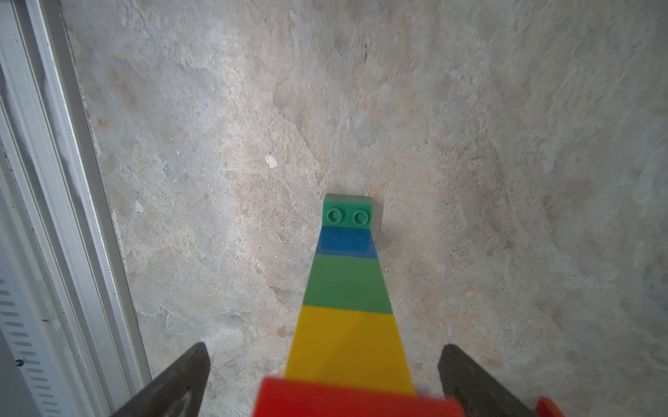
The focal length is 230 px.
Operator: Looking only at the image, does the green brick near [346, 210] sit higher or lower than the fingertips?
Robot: higher
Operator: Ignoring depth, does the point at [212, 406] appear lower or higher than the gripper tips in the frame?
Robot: lower
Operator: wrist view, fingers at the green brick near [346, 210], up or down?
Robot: up
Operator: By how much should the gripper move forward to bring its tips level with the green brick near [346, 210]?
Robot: 7.5 centimeters
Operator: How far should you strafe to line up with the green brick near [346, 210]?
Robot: 1.2 centimeters to the right
